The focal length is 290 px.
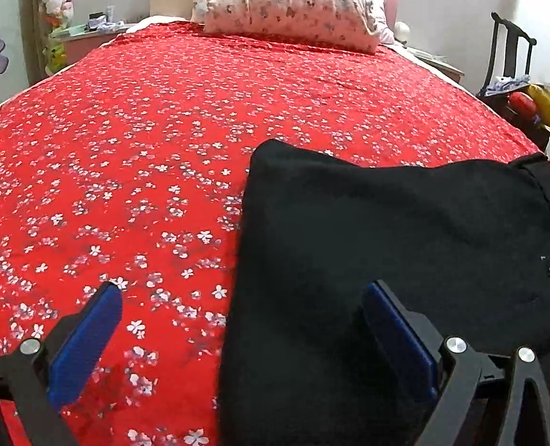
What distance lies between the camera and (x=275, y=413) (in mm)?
107

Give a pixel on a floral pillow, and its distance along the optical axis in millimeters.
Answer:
(288, 4), 886 millimeters

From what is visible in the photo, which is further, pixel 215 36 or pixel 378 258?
pixel 215 36

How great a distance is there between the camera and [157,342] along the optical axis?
0.14 metres

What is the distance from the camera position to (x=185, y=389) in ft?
0.40

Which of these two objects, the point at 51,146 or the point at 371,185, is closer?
the point at 371,185

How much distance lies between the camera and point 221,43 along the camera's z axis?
0.86 meters

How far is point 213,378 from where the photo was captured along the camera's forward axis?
0.427 ft

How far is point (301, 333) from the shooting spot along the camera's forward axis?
136 mm

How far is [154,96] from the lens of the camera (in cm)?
44.2

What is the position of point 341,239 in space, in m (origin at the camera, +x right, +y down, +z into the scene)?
(0.041, 0.010, 0.179)

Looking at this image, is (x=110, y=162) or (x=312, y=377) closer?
(x=312, y=377)

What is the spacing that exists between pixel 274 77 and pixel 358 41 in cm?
67.4

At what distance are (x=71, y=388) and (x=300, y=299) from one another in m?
0.11

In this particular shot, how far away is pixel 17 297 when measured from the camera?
13.6cm

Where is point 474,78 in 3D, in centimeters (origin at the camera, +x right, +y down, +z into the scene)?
(165.0, -110.2, 174.5)

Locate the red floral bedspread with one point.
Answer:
[102, 159]

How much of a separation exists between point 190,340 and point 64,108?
466 mm
